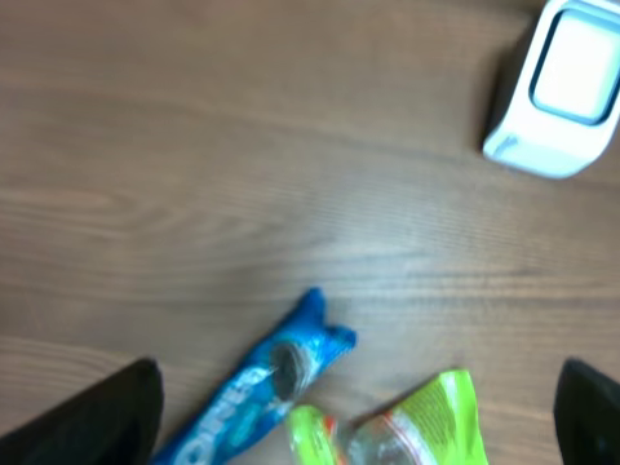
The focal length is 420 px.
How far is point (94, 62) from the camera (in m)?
0.365
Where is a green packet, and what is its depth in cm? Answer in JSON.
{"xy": [424, 433], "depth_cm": 31.0}
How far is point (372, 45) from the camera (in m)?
0.398
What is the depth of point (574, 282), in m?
0.388
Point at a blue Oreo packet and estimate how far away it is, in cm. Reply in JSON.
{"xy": [283, 363], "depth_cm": 31.6}
